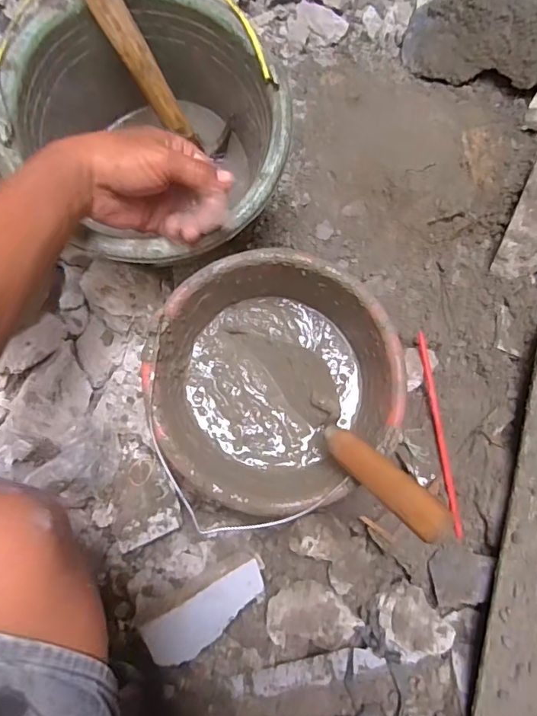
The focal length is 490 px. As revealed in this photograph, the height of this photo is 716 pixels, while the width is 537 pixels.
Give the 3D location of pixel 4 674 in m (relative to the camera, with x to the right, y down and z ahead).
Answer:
(-0.134, 0.161, 0.254)

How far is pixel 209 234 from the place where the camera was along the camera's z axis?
1.474 feet

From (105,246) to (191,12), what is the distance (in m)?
0.270

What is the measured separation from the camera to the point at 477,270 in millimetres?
666

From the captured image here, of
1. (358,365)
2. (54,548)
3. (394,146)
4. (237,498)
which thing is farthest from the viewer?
(394,146)

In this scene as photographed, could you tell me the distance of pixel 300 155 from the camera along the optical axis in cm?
64.8

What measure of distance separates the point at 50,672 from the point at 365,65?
791 mm

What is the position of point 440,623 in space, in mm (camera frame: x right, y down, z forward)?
(208, 319, 585)

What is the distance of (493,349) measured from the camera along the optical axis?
2.078 feet

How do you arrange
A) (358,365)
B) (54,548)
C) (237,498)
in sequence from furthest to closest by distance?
(358,365)
(237,498)
(54,548)

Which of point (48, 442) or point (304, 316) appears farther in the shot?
point (48, 442)

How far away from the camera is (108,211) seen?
0.420m

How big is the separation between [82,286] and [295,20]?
0.511m

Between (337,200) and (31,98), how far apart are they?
362 millimetres

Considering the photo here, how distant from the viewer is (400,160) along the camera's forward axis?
64.3 cm

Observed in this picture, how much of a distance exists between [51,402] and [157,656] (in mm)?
310

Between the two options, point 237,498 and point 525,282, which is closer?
point 237,498

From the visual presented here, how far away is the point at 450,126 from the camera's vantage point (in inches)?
26.60

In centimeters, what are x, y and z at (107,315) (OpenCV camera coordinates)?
(-20.8, -5.5, 63.5)

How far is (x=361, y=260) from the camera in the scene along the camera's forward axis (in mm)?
643

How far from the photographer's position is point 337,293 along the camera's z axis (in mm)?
484

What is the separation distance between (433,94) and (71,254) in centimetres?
56.9

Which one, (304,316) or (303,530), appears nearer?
(304,316)
